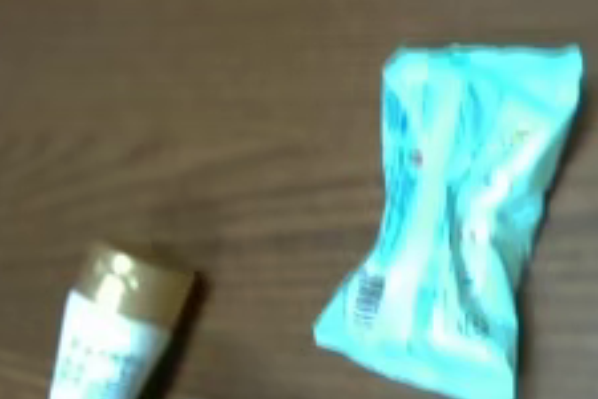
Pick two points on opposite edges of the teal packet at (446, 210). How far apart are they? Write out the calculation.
Actual span ≈ 12.6 cm
Edge pixels: (409, 384), (482, 48)
Span in the image = √((482 − 409)² + (384 − 48)²) = 344 px
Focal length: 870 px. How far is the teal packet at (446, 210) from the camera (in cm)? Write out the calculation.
Distance = focal length × actual span ÷ span in the image = 870 × 12.6 ÷ 344 = 31.9 cm
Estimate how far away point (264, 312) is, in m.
0.382
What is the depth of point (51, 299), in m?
0.449
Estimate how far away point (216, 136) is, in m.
0.413
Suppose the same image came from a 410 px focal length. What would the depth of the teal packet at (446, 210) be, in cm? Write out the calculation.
Distance = focal length × actual span ÷ span in the image = 410 × 12.6 ÷ 344 = 15.0 cm
